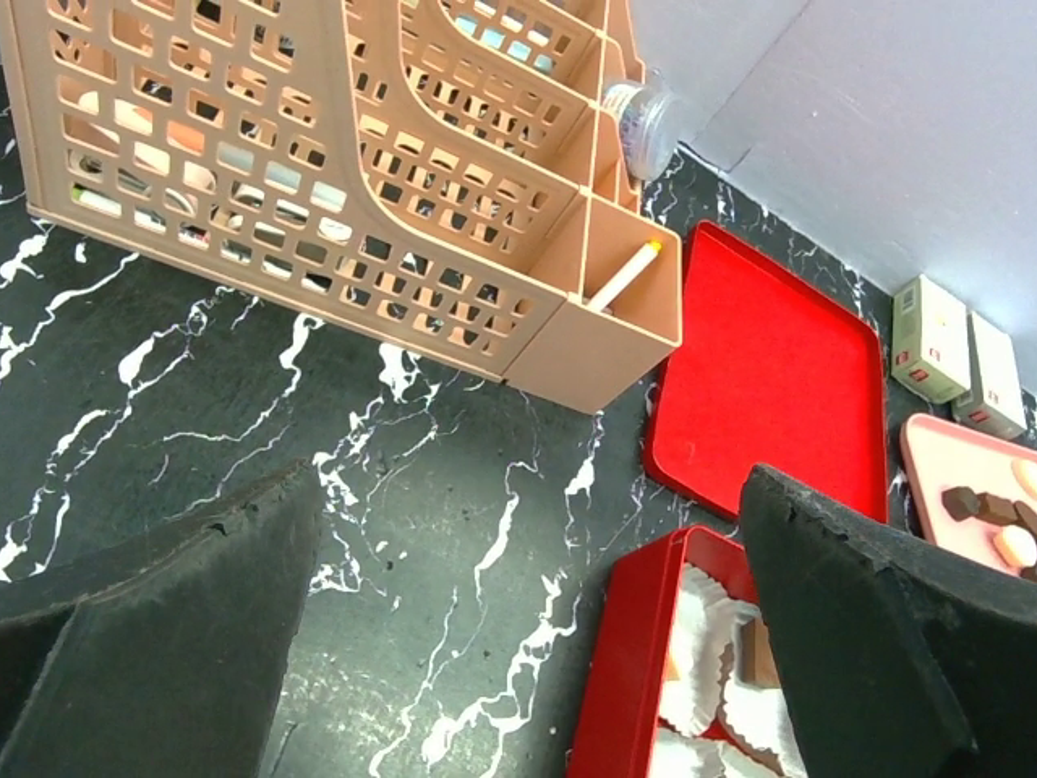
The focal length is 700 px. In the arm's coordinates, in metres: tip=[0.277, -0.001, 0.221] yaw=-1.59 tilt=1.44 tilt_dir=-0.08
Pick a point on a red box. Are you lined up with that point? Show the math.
Red box: pixel (616, 728)
Going straight down, the gripper lands at: (321, 654)
Error right in the image ≈ 0.129 m
Error up in the image ≈ -0.027 m
Image right, in the arm's axes = (cos(yaw), sin(yaw)) = (cos(-1.59), sin(-1.59)) = (-0.019, -1.000)
Image up, in the arm's axes = (-sin(yaw), cos(yaw)) = (1.000, -0.019)
Move = error right × image right + error up × image up = 0.129 × (-0.019, -1.000) + (-0.027) × (1.000, -0.019) = (-0.029, -0.128) m
New position = tip + move = (0.277, -0.001) + (-0.029, -0.128) = (0.248, -0.129) m
Distance to move = √((-0.029)² + (-0.128)²) = 0.131 m
Lined up (within 0.02 m)? 0.131 ≥ 0.02, so no
